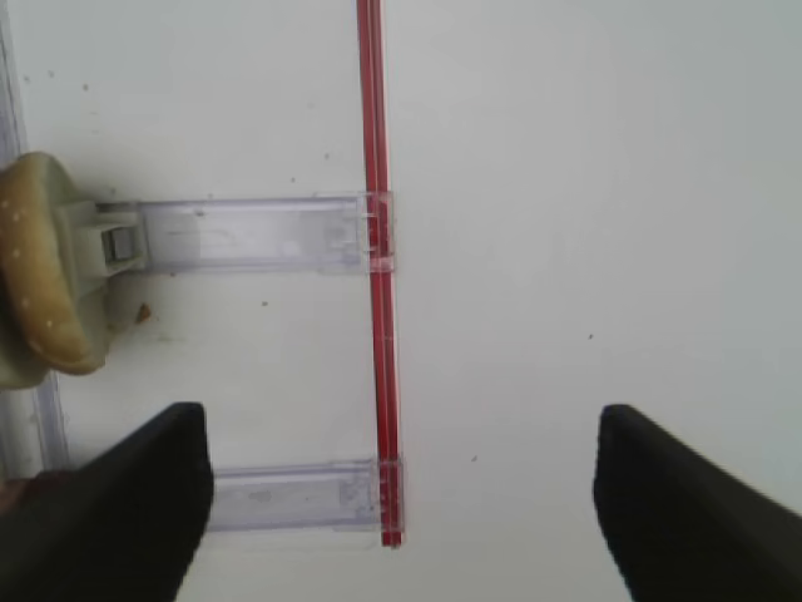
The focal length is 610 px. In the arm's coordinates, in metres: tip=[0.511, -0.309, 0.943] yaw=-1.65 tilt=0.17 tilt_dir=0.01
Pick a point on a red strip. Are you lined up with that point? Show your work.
Red strip: pixel (377, 169)
Going straight down, the gripper lands at: (406, 271)
Offset right in the image ≈ -0.014 m
Offset up in the image ≈ 0.048 m
Image right, in the arm's axes = (cos(yaw), sin(yaw)) = (cos(-1.65), sin(-1.65)) = (-0.079, -0.997)
Image up, in the arm's axes = (-sin(yaw), cos(yaw)) = (0.997, -0.079)
Move = offset right × image right + offset up × image up = -0.014 × (-0.079, -0.997) + 0.048 × (0.997, -0.079) = (0.049, 0.010) m
New position = tip + move = (0.511, -0.309) + (0.049, 0.010) = (0.560, -0.299) m
Length of the move = √(0.049² + 0.010²) = 0.050 m
Lined up (within 0.02 m)? 0.050 ≥ 0.02, so no
